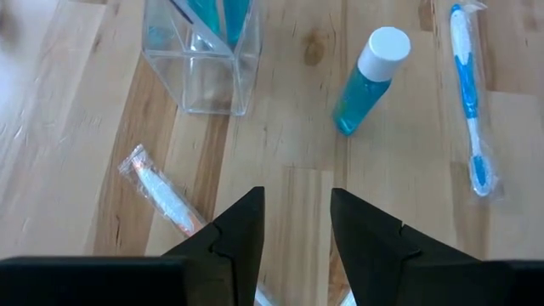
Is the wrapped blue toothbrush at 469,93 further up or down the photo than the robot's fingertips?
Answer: up
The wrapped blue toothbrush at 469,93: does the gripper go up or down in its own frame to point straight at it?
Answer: up
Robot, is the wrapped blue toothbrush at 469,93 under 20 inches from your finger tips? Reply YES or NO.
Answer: YES
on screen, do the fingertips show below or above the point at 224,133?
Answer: below
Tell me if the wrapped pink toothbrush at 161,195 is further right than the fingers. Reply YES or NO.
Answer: NO
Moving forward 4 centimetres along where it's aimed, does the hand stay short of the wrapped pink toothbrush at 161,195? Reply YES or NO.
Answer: YES
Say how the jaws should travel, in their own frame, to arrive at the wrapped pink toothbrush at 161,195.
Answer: 3.7 inches to the left, then 1.6 inches down, then 3.3 inches forward
